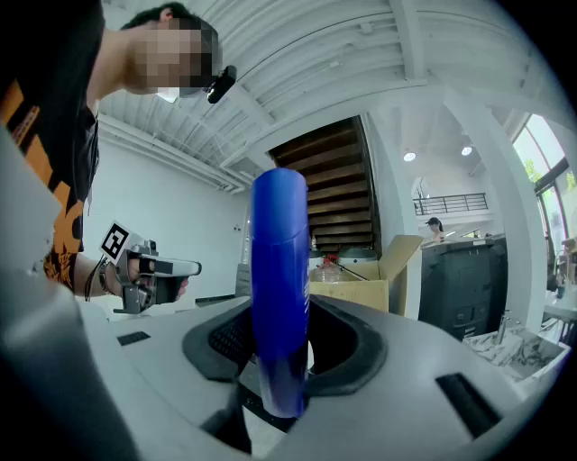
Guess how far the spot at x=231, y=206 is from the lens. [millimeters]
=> 2855 mm
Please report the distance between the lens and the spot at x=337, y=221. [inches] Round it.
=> 94 in
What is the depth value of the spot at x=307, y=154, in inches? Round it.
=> 72 in
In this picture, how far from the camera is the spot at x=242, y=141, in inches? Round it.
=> 72 in
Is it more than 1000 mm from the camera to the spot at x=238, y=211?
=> yes
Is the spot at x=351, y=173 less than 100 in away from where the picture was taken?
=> yes
